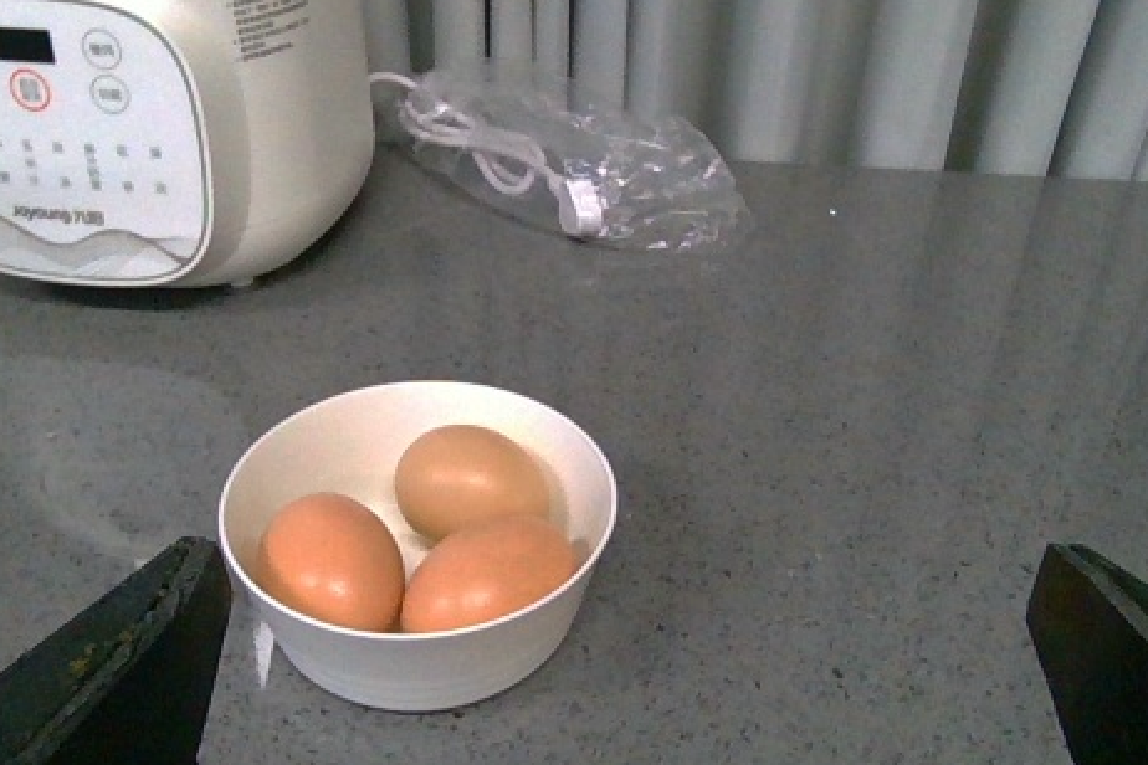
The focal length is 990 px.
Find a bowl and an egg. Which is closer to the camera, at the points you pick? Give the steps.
Bowl: at (344, 445), depth: about 34.4 cm
Egg: at (326, 560), depth: about 28.4 cm
Depths: 28.4 < 34.4
Closer: egg
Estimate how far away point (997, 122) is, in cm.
70.1
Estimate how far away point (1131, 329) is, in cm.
50.1
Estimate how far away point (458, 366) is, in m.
0.46
